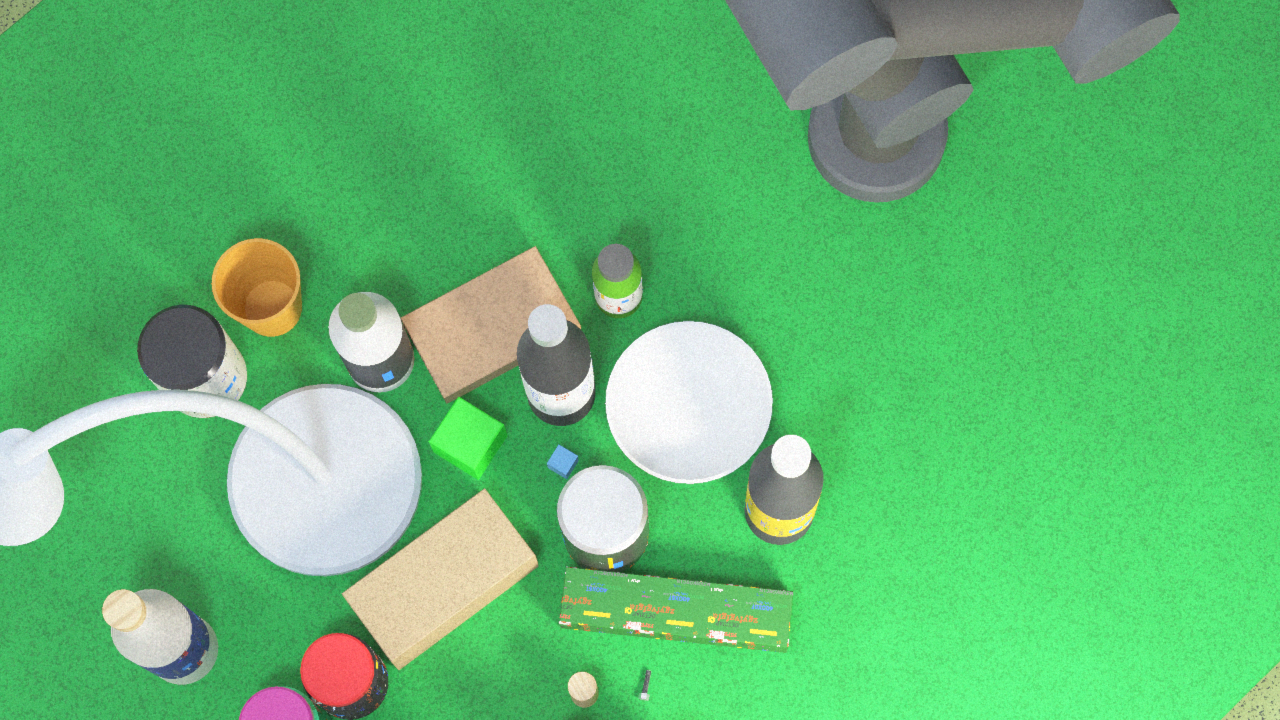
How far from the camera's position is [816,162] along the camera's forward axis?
2.12 meters

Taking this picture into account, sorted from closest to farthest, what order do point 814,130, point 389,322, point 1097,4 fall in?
point 1097,4 < point 389,322 < point 814,130

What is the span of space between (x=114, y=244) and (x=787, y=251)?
0.60 metres

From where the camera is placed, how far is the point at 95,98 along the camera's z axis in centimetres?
216.8

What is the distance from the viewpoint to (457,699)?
2028 millimetres

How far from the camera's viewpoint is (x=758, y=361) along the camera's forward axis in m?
2.06

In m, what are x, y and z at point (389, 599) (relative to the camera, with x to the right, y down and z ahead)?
(-0.208, 0.199, 1.992)

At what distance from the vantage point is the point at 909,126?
1.97 metres

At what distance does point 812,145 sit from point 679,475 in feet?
1.04

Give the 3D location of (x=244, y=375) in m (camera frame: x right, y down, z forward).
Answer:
(-0.344, 0.013, 2.084)

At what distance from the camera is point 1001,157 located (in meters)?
2.14

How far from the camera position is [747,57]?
7.112ft

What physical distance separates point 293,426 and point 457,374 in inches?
5.84

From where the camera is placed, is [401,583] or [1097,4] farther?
[401,583]

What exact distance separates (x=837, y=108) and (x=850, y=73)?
14.13 inches

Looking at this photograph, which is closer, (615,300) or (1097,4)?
(1097,4)

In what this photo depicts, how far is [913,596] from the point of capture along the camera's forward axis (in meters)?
2.04
